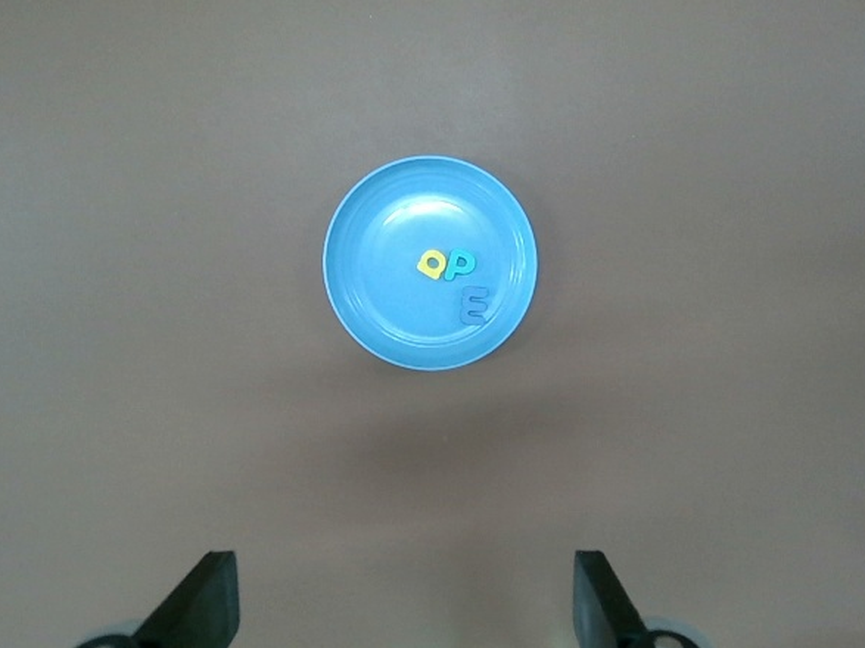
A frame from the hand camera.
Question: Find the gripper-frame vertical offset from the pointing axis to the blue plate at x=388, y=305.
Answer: 6.9 centimeters up

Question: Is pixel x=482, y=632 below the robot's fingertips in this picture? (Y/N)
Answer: Y

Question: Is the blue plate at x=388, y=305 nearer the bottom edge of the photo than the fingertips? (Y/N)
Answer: N

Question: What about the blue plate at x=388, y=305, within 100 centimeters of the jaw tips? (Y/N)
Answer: Y

